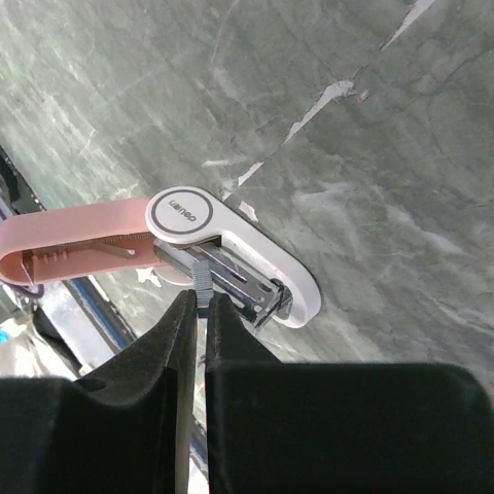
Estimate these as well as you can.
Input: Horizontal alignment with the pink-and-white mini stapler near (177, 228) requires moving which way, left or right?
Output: Left
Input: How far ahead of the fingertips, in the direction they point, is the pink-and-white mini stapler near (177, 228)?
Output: About 22mm
